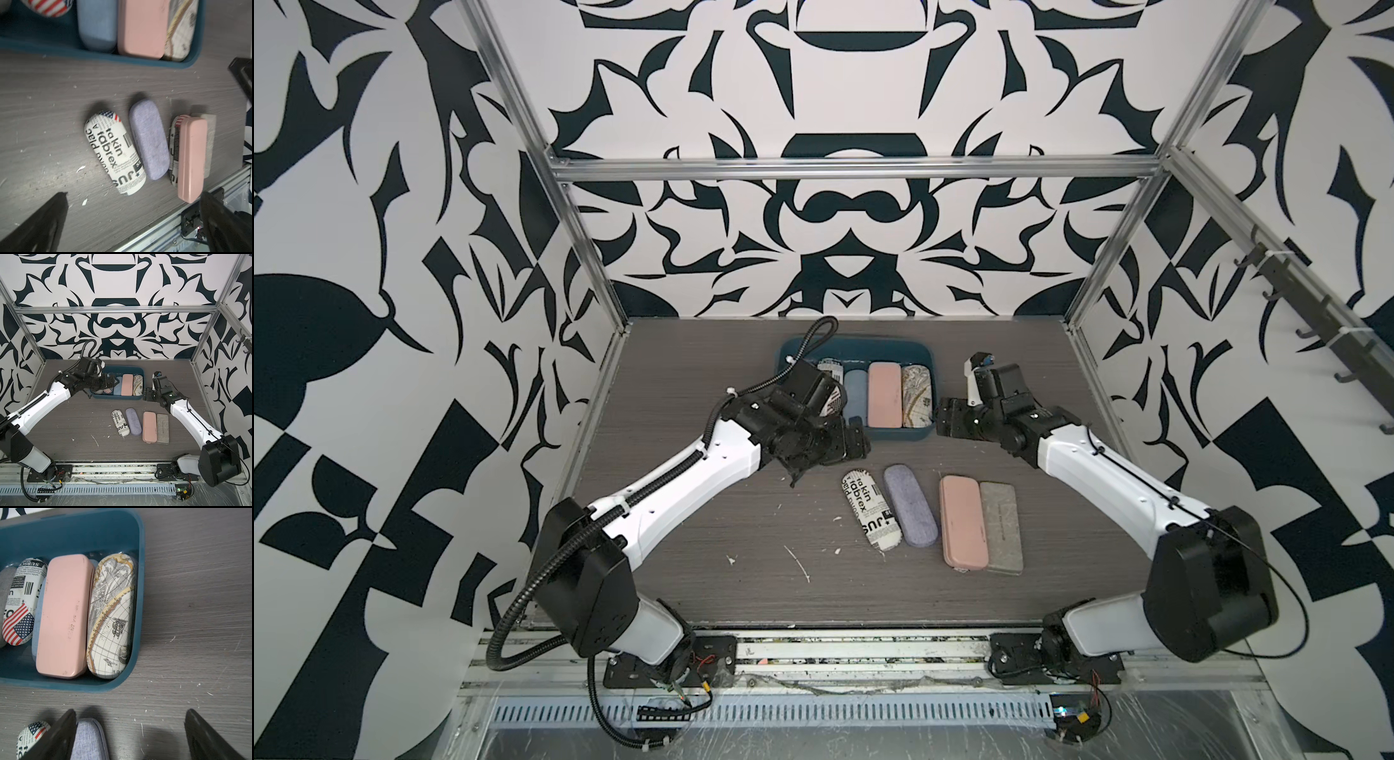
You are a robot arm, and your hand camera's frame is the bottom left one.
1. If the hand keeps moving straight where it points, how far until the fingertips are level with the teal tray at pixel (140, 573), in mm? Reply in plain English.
132 millimeters forward.
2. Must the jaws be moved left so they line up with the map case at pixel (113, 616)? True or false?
true
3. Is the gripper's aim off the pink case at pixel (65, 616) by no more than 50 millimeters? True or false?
false
